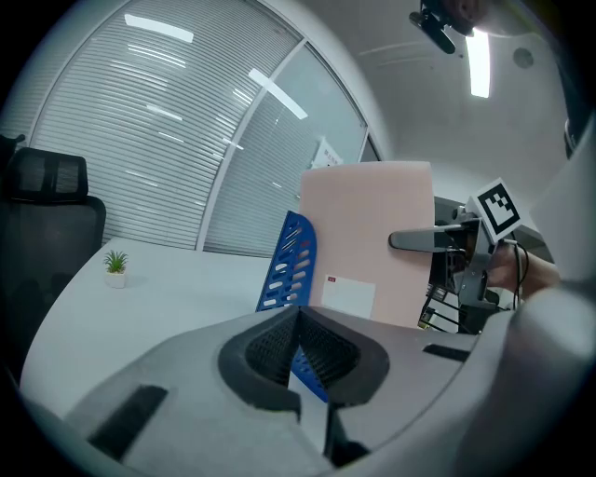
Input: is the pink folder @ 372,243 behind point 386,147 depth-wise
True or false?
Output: false
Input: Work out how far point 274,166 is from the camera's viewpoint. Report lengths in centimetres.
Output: 78.7
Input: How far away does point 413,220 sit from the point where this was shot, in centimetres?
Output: 17.3
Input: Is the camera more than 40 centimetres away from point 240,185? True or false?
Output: true
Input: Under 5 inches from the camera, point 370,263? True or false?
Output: false
